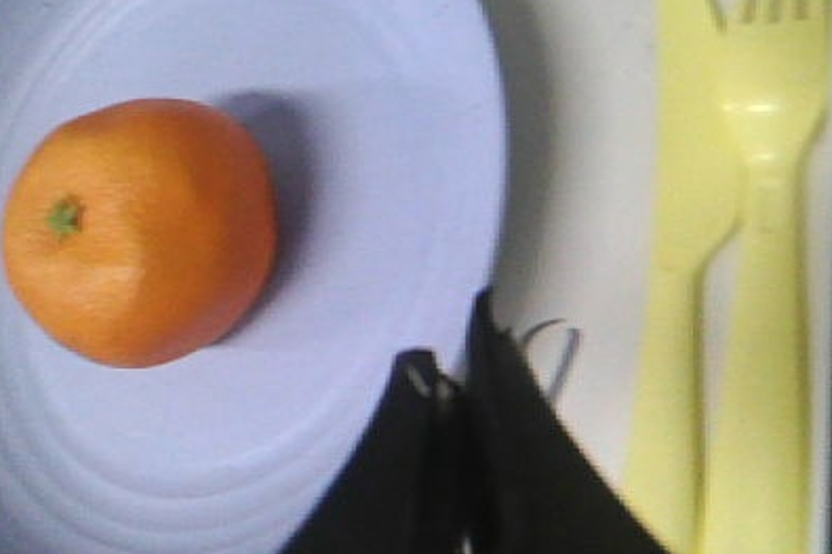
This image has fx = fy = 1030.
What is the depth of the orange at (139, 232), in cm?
26.8
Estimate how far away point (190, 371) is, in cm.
31.4
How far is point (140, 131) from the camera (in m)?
0.27
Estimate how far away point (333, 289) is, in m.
0.30
